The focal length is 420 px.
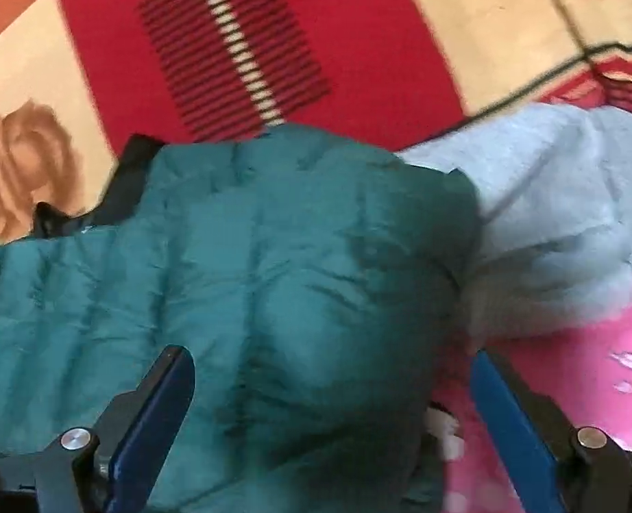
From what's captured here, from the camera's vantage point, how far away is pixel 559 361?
0.693ft

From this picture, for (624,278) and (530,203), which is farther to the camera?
(530,203)

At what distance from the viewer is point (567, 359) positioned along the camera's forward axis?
0.687 ft

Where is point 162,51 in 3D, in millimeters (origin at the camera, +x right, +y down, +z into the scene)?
(-124, -162, 294)

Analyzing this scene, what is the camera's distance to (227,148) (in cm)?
27.4

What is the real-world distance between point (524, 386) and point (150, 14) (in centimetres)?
35.1

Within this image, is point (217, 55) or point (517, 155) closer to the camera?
point (517, 155)

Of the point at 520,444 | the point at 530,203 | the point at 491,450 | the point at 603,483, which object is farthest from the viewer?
the point at 530,203

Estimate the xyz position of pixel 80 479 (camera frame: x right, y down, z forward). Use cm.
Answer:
(-4.3, 4.1, 6.1)

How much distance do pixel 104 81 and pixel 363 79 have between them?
21.8 cm

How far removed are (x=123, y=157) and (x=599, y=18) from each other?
0.367m

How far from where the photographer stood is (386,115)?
0.291 metres

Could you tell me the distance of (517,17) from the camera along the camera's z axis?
9.72 inches

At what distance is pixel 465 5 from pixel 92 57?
307mm

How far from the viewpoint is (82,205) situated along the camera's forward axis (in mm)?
350

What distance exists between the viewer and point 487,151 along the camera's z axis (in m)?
0.243

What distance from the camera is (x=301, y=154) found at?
9.68 inches

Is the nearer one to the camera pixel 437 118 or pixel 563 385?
pixel 563 385

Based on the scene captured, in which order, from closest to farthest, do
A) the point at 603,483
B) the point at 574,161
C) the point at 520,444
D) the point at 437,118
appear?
the point at 603,483, the point at 520,444, the point at 574,161, the point at 437,118

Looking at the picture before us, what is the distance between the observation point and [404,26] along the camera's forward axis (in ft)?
0.866

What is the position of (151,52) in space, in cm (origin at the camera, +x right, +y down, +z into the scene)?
(-13.4, -16.3, 29.5)

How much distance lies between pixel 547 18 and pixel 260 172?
240 millimetres

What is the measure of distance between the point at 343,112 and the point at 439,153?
79 mm
